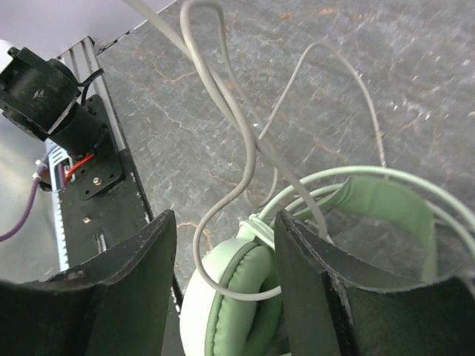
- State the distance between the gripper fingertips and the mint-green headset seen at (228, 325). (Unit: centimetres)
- 9.0 cm
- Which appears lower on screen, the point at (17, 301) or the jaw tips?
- the point at (17, 301)
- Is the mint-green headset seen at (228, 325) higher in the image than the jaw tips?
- no
